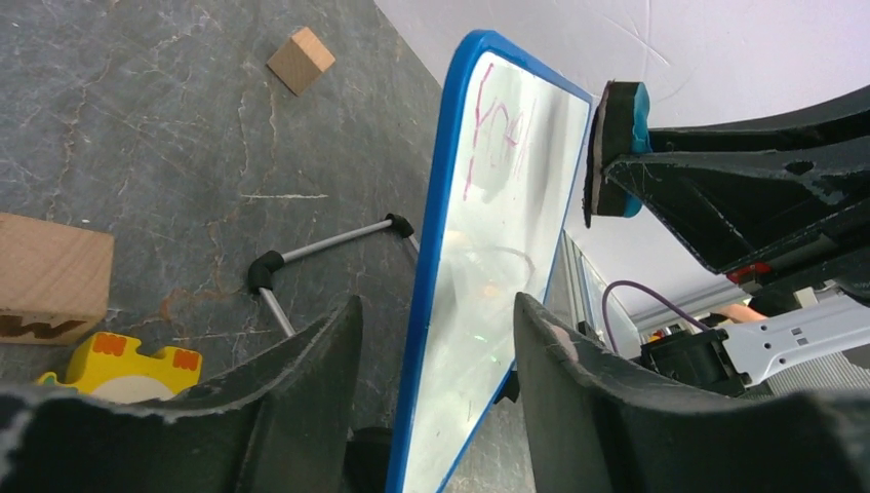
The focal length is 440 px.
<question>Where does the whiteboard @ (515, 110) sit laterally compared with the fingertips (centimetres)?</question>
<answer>2.9 centimetres right, more or less.</answer>
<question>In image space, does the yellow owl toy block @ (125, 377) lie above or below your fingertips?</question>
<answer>The yellow owl toy block @ (125, 377) appears below the fingertips in the picture.</answer>
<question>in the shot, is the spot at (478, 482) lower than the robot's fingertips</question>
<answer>Yes.</answer>
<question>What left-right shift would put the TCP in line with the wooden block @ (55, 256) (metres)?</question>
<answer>Best guess: 0.116 metres left.</answer>
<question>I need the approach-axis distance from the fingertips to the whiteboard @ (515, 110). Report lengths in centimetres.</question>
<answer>It's 6.1 centimetres.</answer>
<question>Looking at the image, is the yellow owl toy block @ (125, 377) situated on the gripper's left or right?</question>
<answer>I'd say left.</answer>
